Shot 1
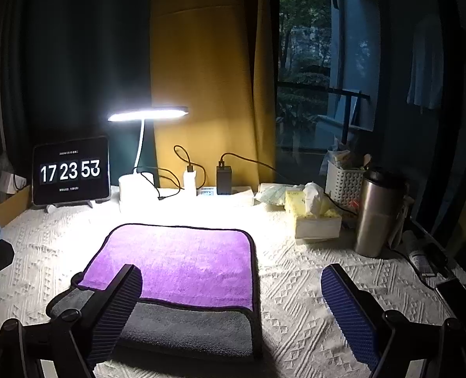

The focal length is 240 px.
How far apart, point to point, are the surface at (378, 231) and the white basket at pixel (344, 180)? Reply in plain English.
Around 7.9 inches.
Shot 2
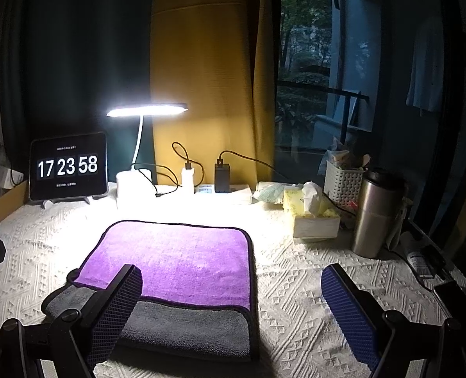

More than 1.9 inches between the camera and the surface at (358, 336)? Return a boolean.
true
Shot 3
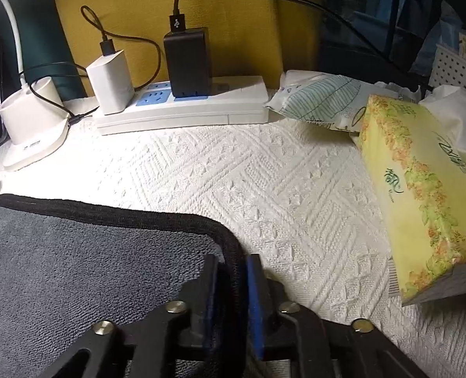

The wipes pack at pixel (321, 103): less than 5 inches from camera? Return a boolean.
false
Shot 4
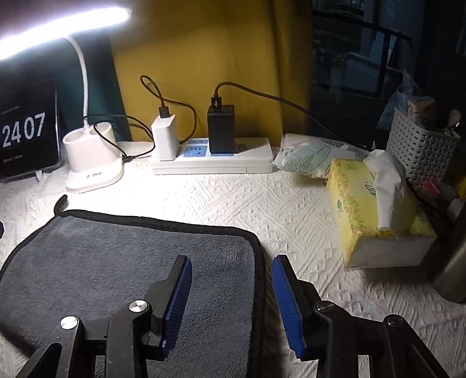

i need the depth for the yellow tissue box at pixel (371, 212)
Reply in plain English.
Depth: 7.5 inches.
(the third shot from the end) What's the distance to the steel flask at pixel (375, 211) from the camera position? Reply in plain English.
Around 14.8 inches.
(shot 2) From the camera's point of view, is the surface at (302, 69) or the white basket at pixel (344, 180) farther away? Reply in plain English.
The surface at (302, 69) is the more distant one.
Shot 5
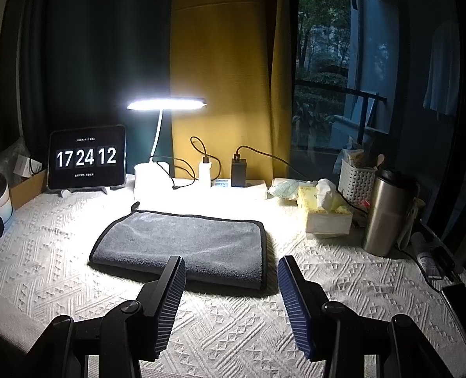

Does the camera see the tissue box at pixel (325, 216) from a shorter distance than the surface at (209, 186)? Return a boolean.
true
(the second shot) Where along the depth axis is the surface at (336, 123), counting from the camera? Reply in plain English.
The surface at (336, 123) sits about 93.5 inches away.
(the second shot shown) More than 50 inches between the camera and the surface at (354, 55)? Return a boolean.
true
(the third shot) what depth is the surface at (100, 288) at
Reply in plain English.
Around 4.5 inches.
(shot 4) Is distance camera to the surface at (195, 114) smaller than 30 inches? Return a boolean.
true
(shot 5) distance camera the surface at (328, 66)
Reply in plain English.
About 82.5 inches.
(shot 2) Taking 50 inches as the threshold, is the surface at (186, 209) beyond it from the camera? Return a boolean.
false
